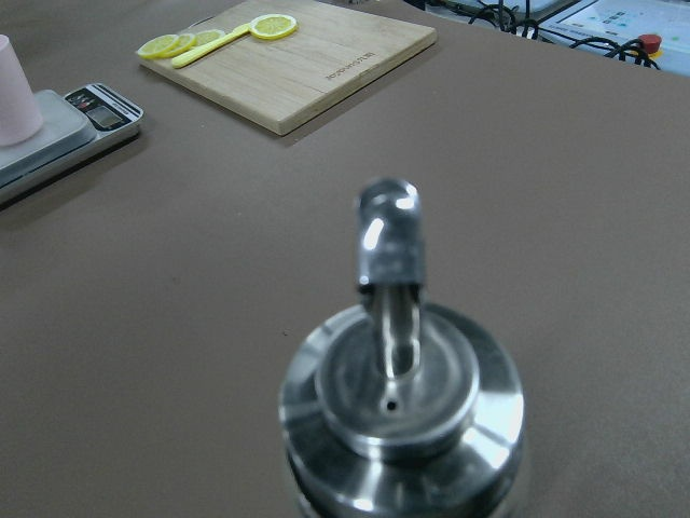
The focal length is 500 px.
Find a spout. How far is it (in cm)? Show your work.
Location: (391, 245)
Edges: (359, 280), (423, 279)
Size in the image = sqrt((423 - 359)**2 + (280 - 279)**2) = 64 px
True size ~ 1.9 cm
Distance from the camera = focal length * true size / size in the image = 500 * 1.9 / 64 = 14.8 cm
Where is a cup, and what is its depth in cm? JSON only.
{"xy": [19, 113], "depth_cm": 47.1}
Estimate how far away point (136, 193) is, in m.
0.465
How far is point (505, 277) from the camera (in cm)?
33.0
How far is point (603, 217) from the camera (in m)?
0.355
